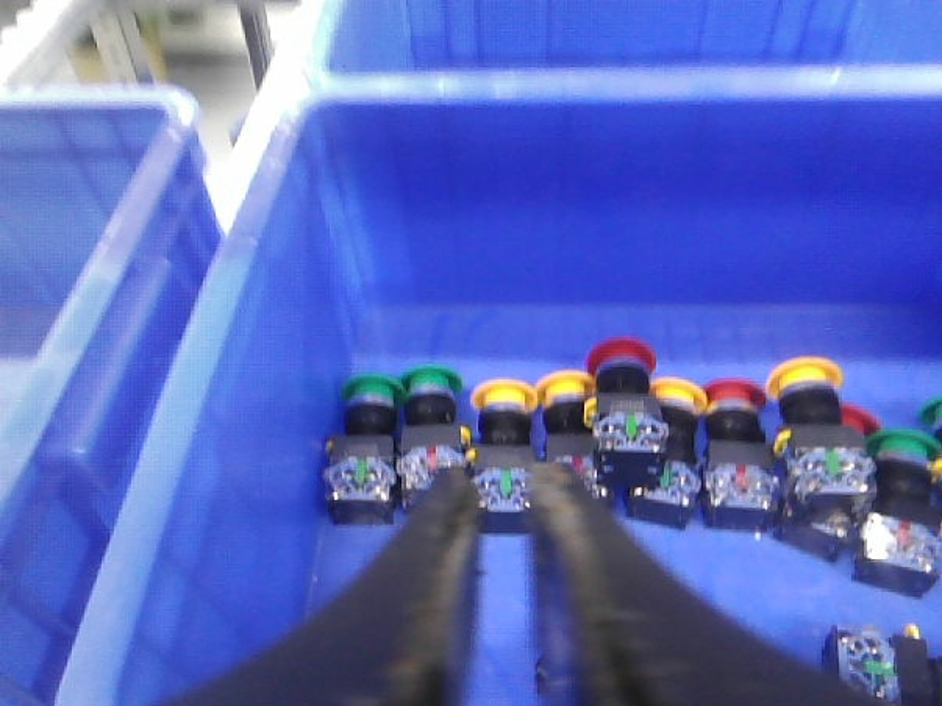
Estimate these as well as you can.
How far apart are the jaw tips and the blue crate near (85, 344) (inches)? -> 9.0 in.
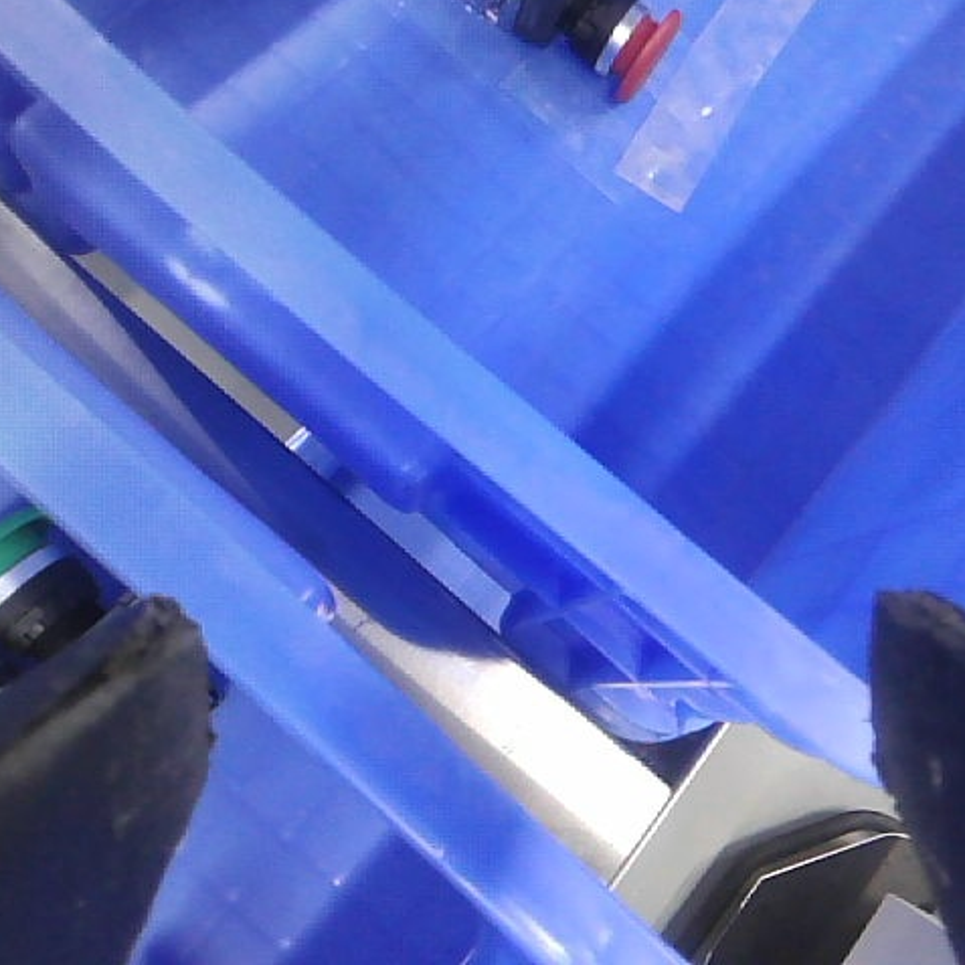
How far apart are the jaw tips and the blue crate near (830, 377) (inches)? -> 11.5 in.
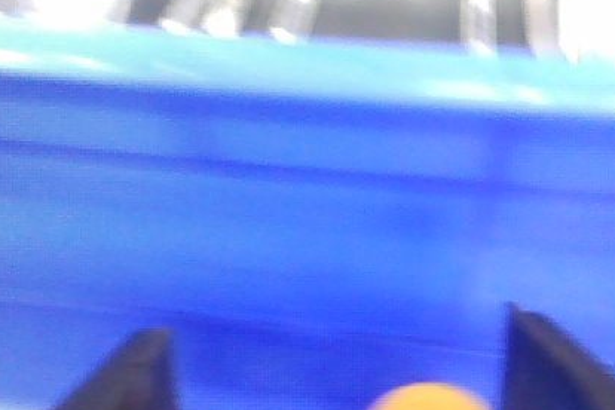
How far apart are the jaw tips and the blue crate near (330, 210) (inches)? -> 3.1 in.
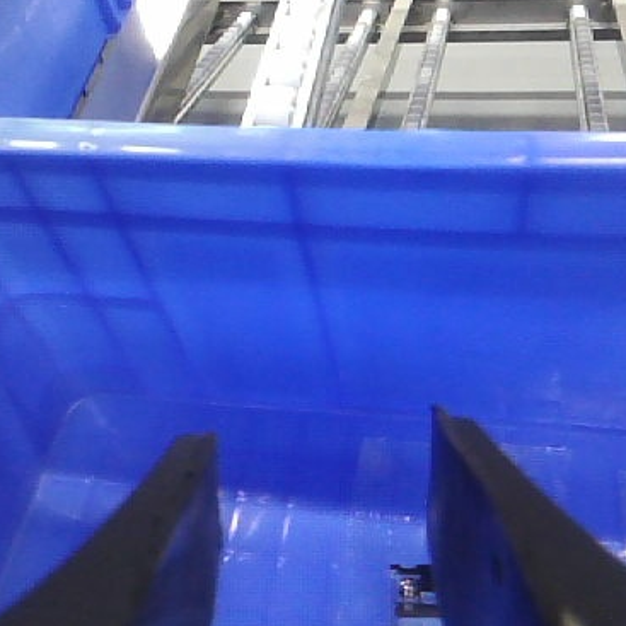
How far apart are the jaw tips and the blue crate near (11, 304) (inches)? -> 9.4 in.
